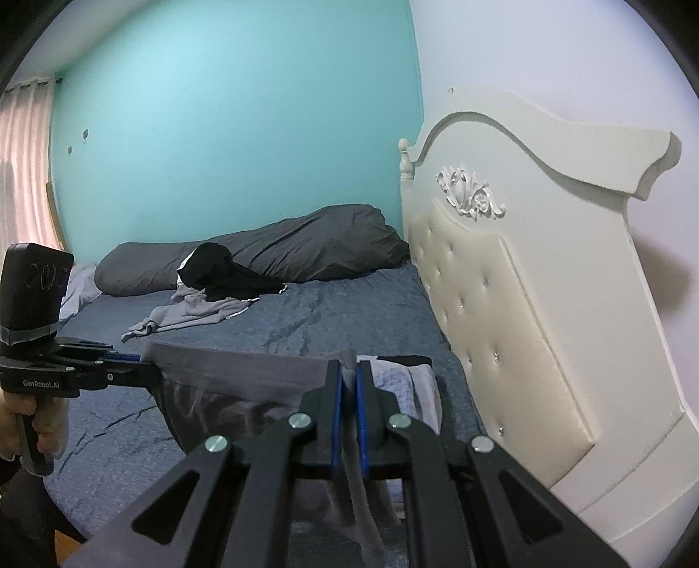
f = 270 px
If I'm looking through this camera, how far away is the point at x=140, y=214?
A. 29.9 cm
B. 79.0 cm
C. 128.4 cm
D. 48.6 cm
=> C. 128.4 cm
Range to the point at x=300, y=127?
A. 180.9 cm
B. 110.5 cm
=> B. 110.5 cm
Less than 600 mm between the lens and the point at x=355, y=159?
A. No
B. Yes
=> A. No
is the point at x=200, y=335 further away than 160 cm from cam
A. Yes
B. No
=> B. No
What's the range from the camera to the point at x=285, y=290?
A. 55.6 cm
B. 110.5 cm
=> B. 110.5 cm
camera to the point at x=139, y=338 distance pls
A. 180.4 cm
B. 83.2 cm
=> B. 83.2 cm
